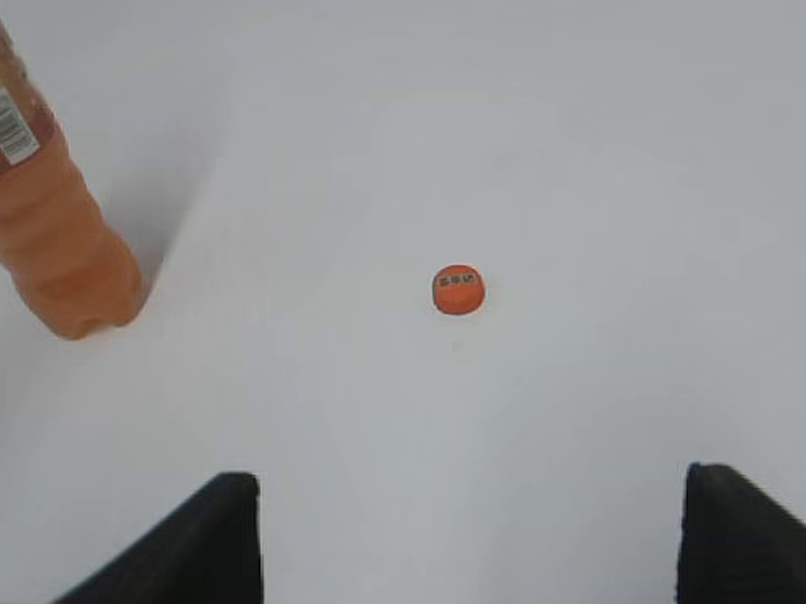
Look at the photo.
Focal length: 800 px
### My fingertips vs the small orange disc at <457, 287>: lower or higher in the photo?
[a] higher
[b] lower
b

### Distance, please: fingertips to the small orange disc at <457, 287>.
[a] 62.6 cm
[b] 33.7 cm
b

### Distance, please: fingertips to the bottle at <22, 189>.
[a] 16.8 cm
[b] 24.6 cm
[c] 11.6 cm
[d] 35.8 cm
d

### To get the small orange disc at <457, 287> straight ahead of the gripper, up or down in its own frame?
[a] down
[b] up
a

